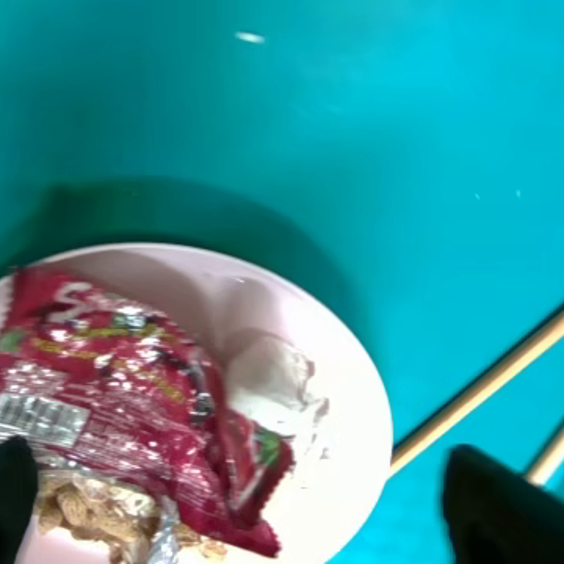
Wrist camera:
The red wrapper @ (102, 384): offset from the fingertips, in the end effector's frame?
Left: 4.9 centimetres, then down: 4.1 centimetres, then forward: 7.8 centimetres.
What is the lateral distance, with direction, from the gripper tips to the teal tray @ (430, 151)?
Right: 6.6 centimetres.
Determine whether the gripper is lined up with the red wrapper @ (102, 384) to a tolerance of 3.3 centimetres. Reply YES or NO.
NO.
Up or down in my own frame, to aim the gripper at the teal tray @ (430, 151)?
Up.
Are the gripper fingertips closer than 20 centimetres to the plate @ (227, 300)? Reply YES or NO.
YES.
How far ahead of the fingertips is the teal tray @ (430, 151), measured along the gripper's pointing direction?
10.7 centimetres.
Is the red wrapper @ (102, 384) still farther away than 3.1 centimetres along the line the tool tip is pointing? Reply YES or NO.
YES.
